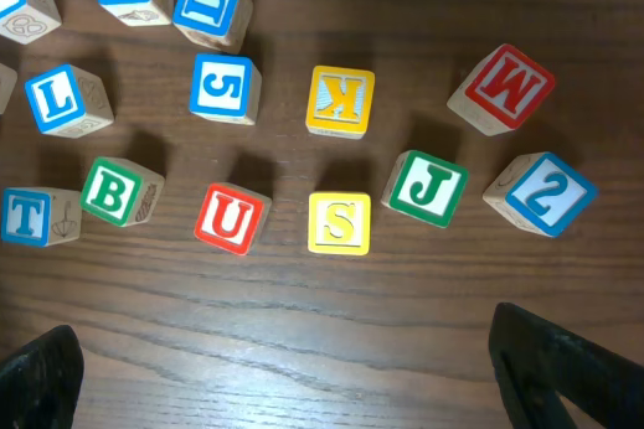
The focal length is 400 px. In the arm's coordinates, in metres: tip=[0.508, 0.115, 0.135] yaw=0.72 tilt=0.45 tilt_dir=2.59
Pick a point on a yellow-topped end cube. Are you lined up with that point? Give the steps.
Yellow-topped end cube: at (339, 229)
Spot straight below the gripper: (308, 264)
Gap right in the image ~ 0.017 m
Gap up in the image ~ 0.022 m
Image right, in the arm's axes = (cos(yaw), sin(yaw)) = (cos(0.72), sin(0.72)) = (0.752, 0.659)
Image up, in the arm's axes = (-sin(yaw), cos(yaw)) = (-0.659, 0.752)
Move = gap right * image right + gap up * image up = 0.017 * (0.752, 0.659) + 0.022 * (-0.659, 0.752) = (-0.002, 0.028) m
Goal = tip + move = (0.508, 0.115) + (-0.002, 0.028) = (0.506, 0.143) m
Distance to move = sqrt((-0.002)**2 + 0.028**2) = 0.028 m
Lined up (within 0.02 m)? 0.028 >= 0.02, so no
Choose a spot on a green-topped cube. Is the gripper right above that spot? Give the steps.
Green-topped cube: at (427, 182)
Spot straight below the gripper: (308, 264)
Gap right in the image ~ 0.058 m
Gap up in the image ~ 0.045 m
Image right, in the arm's axes = (cos(yaw), sin(yaw)) = (cos(0.72), sin(0.72)) = (0.752, 0.659)
Image up, in the arm's axes = (-sin(yaw), cos(yaw)) = (-0.659, 0.752)
Move = gap right * image right + gap up * image up = 0.058 * (0.752, 0.659) + 0.045 * (-0.659, 0.752) = (0.014, 0.072) m
Goal = tip + move = (0.508, 0.115) + (0.014, 0.072) = (0.522, 0.187) m
Distance to move = sqrt(0.014**2 + 0.072**2) = 0.073 m
Lined up (within 0.02 m)? 0.073 >= 0.02, so no
